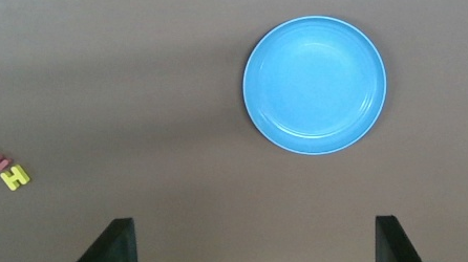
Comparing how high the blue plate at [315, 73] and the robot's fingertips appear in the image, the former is higher.
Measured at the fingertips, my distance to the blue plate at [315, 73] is 421 mm.
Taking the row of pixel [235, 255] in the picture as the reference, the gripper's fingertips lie above it.
